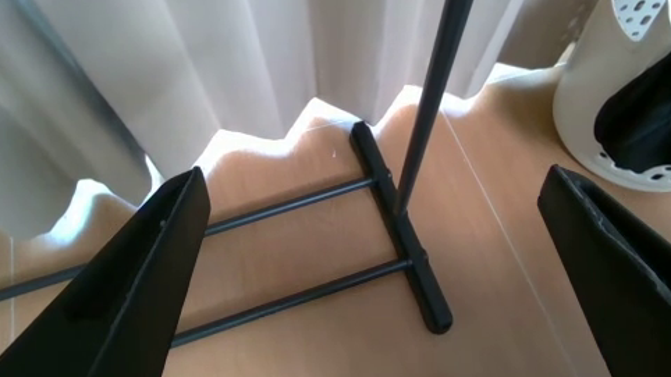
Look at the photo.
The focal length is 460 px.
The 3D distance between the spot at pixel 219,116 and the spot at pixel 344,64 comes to 24.1 cm.
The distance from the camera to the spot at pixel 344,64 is 77.4 cm.
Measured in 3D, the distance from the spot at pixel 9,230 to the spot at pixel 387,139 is 67.8 cm.
